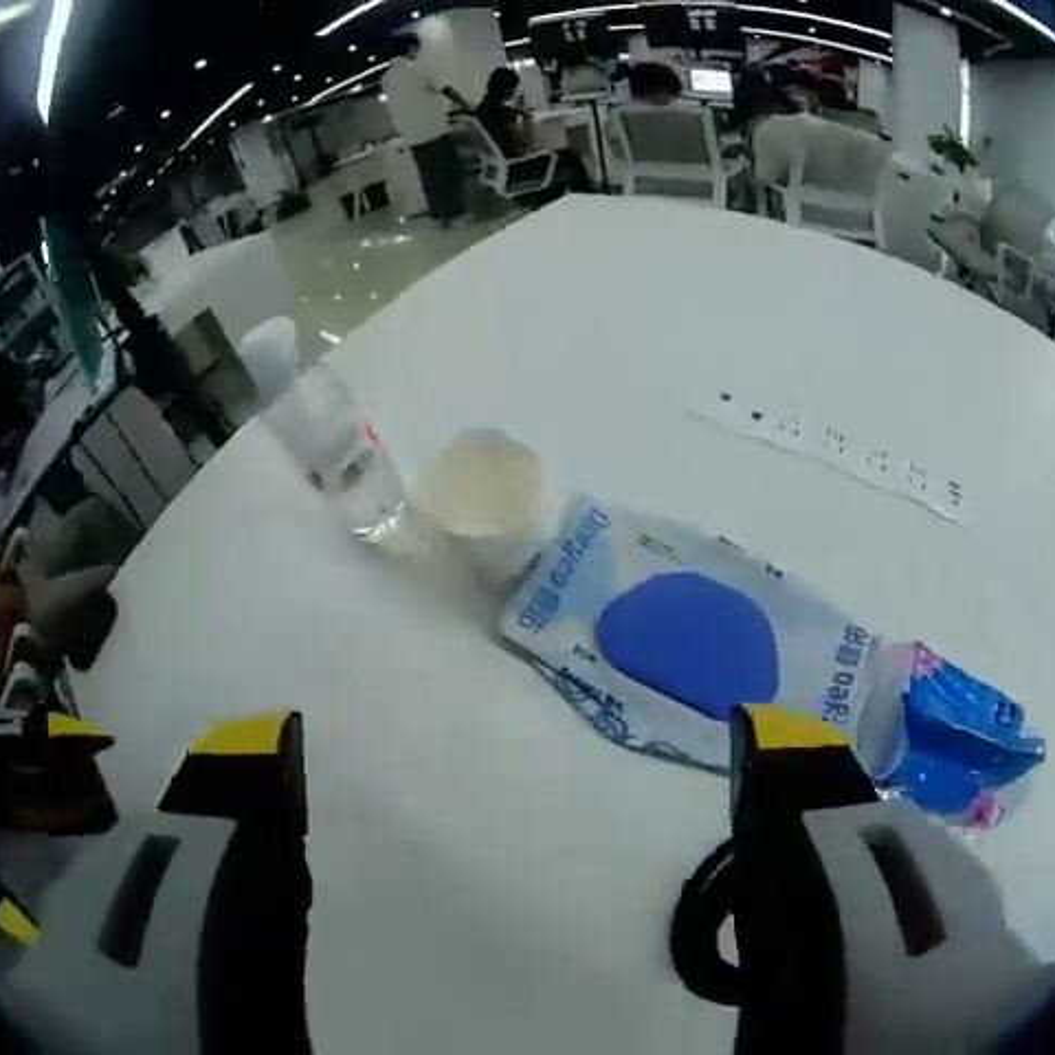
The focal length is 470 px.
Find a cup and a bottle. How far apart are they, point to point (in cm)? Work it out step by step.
Cup: pixel (484, 484), depth ≈ 24.3 cm
Bottle: pixel (313, 416), depth ≈ 24.9 cm
Gap across the image ≈ 11.0 cm
Depth gap = 24.9 - 24.3 = 0.6 cm
Distance = sqrt(gap across the image^2 + depth gap^2) = sqrt(11.0^2 + 0.6^2) = 11.0 cm
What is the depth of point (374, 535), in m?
0.34
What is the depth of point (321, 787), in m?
0.24
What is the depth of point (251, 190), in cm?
356.7
